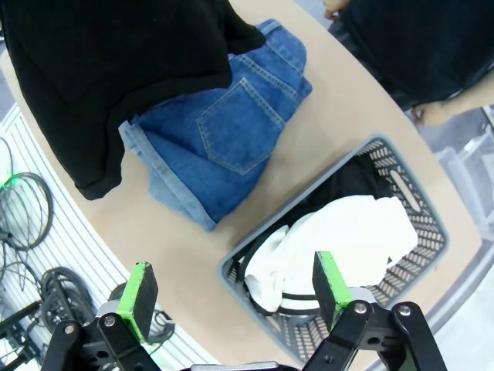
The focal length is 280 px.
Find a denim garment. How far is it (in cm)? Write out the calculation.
Pixel: (204, 144)
Endpoints: (149, 190), (303, 78)
Size in pixels = √((303 - 149)² + (190 - 78)²) = 190 px
Actual size ≈ 31.6 cm
Distance = focal length × actual size / size in pixels = 280 × 31.6 / 190 = 46.6 cm
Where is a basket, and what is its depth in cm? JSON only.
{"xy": [299, 334], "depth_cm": 44.4}
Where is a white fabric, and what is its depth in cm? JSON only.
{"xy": [366, 232], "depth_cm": 34.0}
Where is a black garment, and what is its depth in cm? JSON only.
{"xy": [177, 40], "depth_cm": 22.2}
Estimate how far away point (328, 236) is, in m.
0.347
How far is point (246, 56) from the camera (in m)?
0.437
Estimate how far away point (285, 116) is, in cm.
44.2
